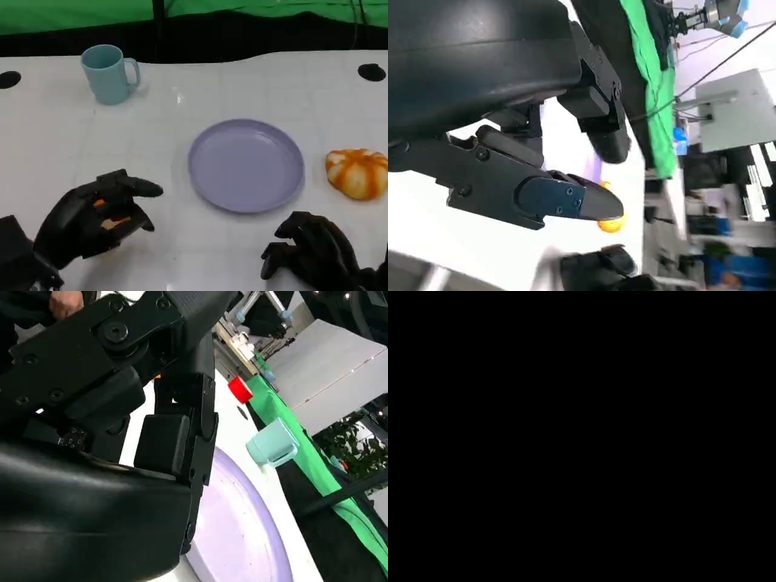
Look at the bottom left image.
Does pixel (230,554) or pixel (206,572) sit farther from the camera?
Pixel (230,554)
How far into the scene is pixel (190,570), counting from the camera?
20.2 cm
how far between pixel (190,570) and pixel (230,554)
6.8 cm
